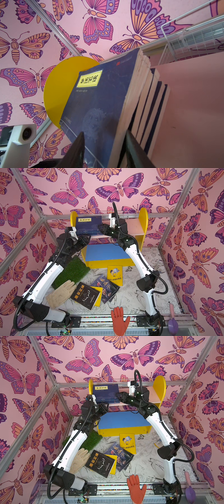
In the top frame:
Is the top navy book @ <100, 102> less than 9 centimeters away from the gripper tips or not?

yes

